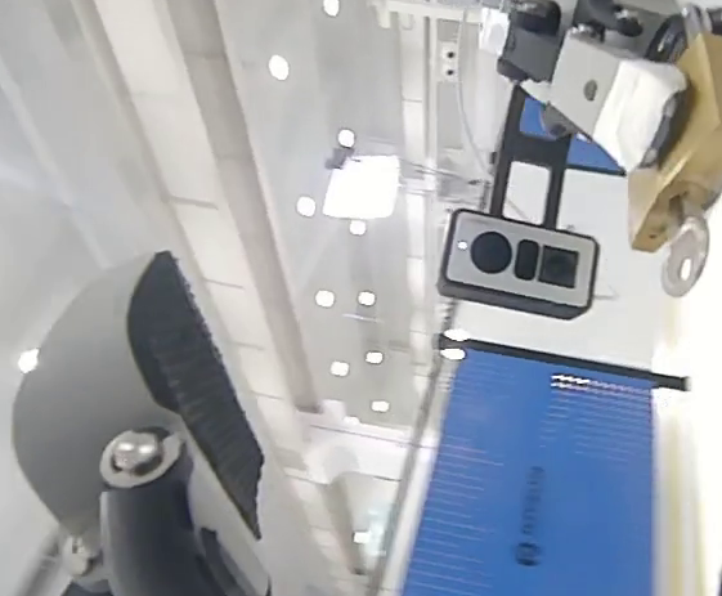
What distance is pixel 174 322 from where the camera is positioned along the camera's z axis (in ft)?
0.363

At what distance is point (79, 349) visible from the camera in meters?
0.094

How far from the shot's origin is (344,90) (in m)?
5.174

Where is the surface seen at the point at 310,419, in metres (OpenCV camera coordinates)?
(-0.428, 1.067, 5.698)

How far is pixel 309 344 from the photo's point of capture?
5.827 metres

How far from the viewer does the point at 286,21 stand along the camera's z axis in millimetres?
4678

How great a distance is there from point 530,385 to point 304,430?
3.413 metres

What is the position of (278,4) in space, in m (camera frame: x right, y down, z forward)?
(-0.591, -2.109, 4.567)

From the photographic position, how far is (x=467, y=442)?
8.009ft

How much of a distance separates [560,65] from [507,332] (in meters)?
2.671

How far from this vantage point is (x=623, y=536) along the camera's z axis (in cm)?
209.8

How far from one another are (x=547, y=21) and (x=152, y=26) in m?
4.268

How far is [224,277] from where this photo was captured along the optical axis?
514.7cm

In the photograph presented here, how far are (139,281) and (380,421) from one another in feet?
18.674

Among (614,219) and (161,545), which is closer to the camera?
(161,545)

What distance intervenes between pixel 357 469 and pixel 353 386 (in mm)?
797

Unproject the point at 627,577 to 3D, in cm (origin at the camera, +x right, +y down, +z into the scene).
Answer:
(91.0, 98.1, 201.0)

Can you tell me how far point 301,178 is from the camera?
17.057ft
